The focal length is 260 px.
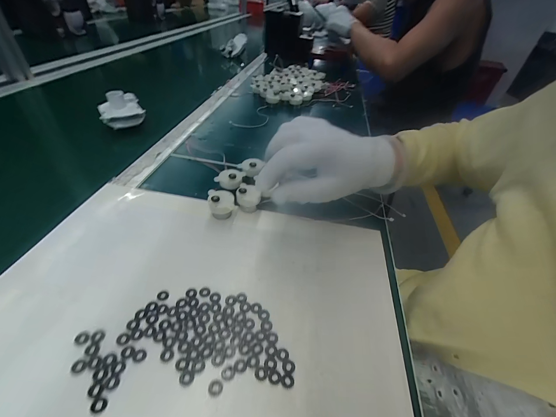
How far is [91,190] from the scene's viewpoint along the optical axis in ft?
2.77

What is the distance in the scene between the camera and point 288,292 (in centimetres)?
26.2

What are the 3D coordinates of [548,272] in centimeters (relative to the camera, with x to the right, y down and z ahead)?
(17.9, 4.2, 17.2)

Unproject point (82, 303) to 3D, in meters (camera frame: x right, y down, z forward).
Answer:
(-0.179, 0.087, 0.239)

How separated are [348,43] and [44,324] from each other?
3.517 feet

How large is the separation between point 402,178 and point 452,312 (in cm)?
15.6

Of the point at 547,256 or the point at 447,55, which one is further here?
the point at 447,55

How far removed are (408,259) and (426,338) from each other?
0.26 metres

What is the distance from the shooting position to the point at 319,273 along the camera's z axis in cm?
27.8

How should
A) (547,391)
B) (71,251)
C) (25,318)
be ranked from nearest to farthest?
(547,391) < (25,318) < (71,251)

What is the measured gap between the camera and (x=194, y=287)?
10.21 inches

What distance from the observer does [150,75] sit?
61.26 inches

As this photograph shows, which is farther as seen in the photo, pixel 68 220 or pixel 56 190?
pixel 56 190

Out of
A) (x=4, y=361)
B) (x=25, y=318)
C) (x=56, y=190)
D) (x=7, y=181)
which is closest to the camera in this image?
(x=4, y=361)

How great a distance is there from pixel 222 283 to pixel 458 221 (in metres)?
0.40

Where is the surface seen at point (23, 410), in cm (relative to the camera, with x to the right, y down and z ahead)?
(-17.5, 13.9, 17.9)

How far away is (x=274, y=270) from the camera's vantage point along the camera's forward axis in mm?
282

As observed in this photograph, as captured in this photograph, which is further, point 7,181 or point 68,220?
point 7,181

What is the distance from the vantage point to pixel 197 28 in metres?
1.24

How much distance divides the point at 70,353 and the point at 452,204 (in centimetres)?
51.1

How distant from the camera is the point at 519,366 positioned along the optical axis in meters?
0.17

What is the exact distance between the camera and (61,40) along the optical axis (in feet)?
3.13

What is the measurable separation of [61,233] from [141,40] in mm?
904
